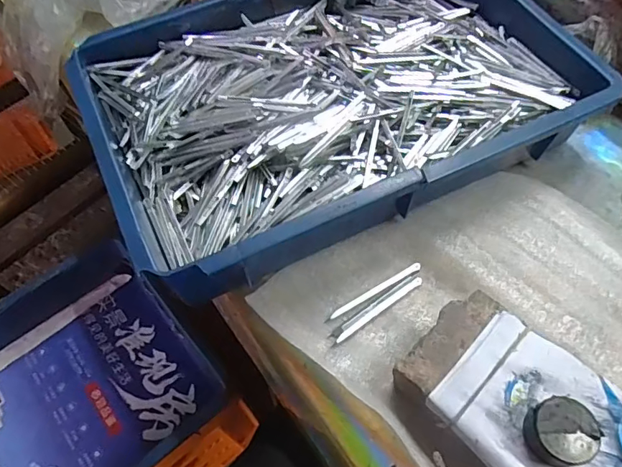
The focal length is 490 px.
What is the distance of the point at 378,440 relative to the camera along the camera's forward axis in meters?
0.350

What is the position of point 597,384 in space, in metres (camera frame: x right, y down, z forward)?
(0.188, 0.099, 0.320)

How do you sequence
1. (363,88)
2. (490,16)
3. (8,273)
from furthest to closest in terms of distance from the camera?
1. (8,273)
2. (490,16)
3. (363,88)

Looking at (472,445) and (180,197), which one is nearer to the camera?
(472,445)

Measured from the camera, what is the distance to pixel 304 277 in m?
0.408

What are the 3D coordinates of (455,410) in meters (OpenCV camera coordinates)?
(0.094, 0.115, 0.317)

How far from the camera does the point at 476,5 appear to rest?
50.9 centimetres

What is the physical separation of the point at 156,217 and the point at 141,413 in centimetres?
32.5

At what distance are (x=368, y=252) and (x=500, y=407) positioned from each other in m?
0.159

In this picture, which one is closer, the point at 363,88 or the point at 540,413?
the point at 540,413

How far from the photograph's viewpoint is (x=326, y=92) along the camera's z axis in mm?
447

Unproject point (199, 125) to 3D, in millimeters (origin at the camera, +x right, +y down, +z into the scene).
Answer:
(-100, -97, 437)

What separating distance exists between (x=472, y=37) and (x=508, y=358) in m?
0.321

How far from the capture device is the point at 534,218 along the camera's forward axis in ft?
1.358

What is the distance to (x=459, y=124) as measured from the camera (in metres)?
0.438

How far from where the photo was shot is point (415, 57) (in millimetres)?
471

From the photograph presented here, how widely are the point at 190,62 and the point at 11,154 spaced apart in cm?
85.6

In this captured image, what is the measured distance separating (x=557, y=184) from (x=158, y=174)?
1.203ft

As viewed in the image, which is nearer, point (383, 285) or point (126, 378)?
point (383, 285)

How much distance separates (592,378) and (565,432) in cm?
5.0

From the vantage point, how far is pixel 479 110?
1.446 ft

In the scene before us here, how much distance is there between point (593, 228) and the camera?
1.344 ft

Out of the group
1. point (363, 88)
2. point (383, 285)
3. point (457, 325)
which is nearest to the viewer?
point (457, 325)
